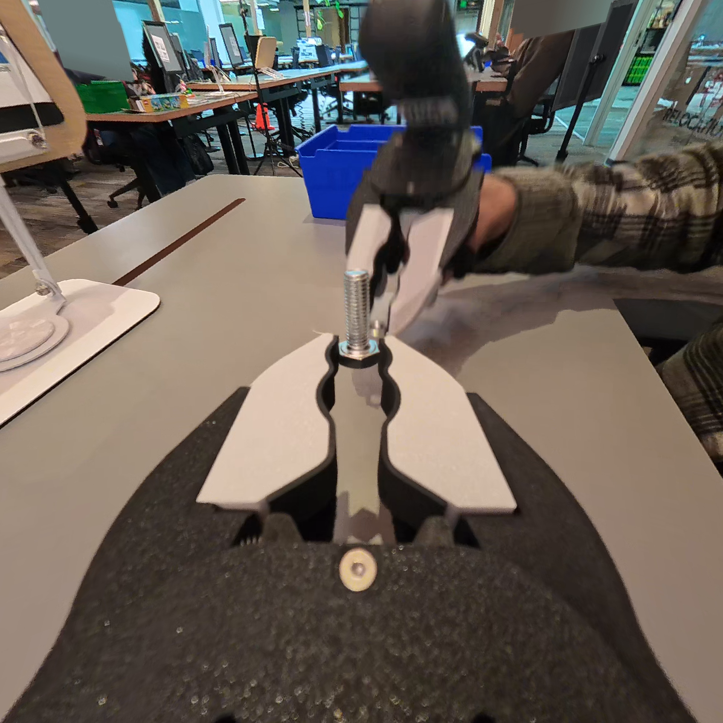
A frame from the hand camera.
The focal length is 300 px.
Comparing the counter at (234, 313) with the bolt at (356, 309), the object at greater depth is the counter.
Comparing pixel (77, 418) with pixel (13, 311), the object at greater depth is pixel (13, 311).
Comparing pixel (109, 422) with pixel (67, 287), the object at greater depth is pixel (67, 287).
